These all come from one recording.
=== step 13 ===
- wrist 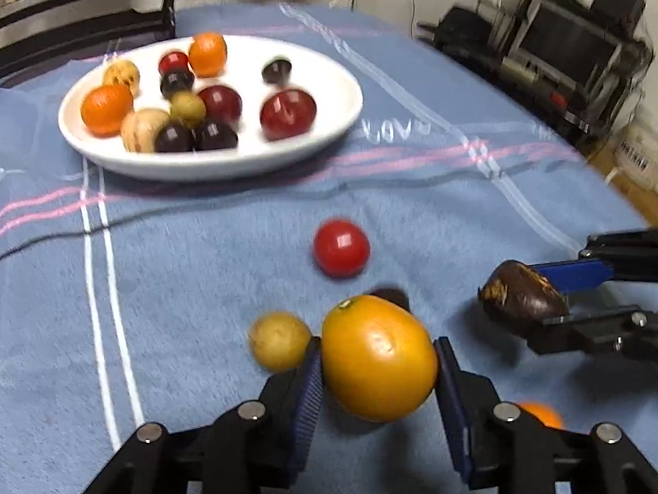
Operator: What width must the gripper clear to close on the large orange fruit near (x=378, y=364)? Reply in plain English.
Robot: I'd estimate 36 mm.
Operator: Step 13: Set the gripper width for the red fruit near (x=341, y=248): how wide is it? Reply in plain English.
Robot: Somewhere near 29 mm.
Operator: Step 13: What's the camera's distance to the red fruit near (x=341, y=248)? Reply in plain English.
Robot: Maybe 171 mm.
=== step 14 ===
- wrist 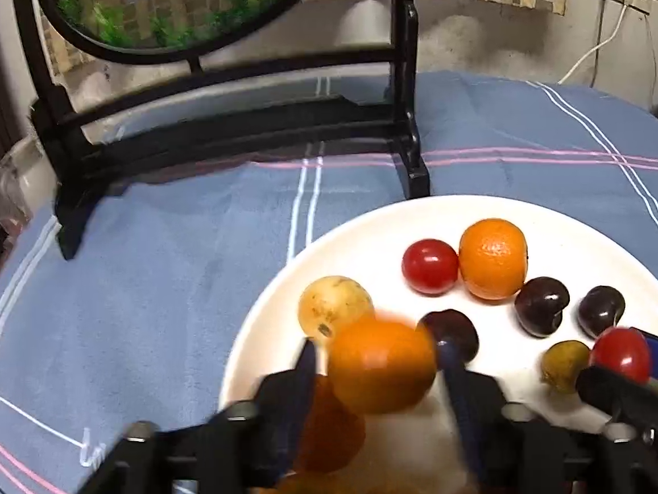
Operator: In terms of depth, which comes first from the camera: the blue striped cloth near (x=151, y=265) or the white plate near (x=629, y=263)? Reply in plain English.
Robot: The white plate is in front.
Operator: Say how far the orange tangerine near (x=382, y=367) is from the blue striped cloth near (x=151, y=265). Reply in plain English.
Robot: Looks like 214 mm.
